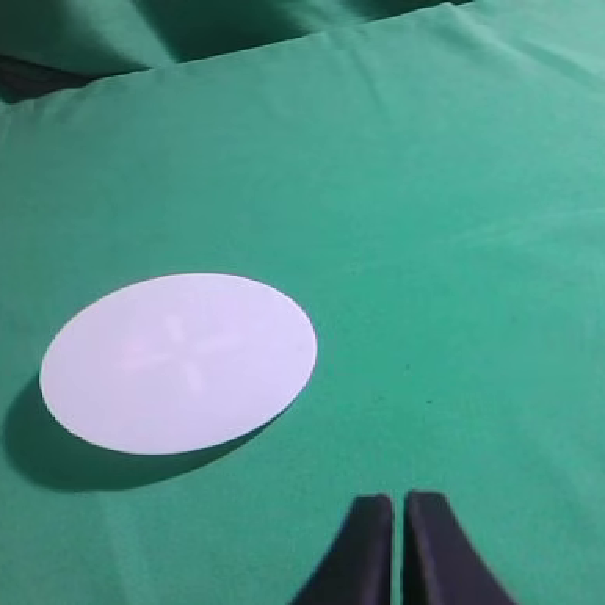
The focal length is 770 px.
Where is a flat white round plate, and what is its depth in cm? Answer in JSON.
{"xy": [179, 361], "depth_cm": 34.2}
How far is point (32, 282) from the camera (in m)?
0.42
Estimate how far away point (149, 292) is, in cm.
37.7
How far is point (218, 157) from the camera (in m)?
0.51
